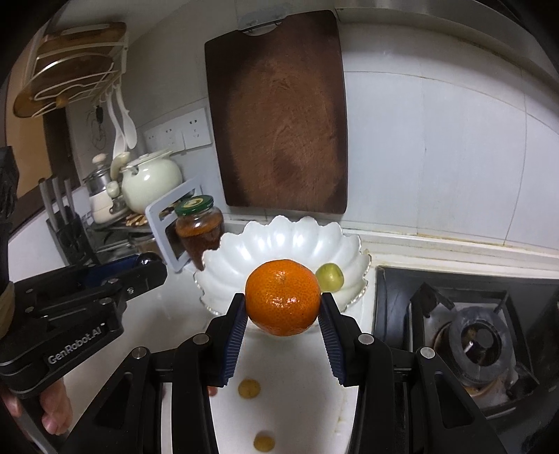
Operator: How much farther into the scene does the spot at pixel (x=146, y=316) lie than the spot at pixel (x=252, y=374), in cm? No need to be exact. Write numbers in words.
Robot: ten centimetres
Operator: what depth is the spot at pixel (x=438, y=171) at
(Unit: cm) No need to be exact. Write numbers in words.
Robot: thirty centimetres
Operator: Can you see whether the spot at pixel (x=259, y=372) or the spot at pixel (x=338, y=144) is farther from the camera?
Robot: the spot at pixel (x=338, y=144)
